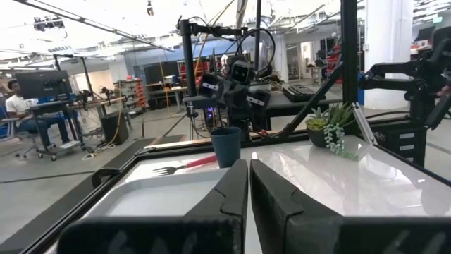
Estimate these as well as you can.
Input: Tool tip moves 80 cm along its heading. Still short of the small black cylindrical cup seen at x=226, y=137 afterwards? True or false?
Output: False.
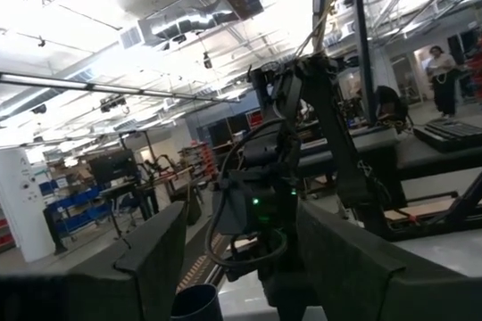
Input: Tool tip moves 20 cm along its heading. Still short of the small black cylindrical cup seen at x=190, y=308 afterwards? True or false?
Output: True.
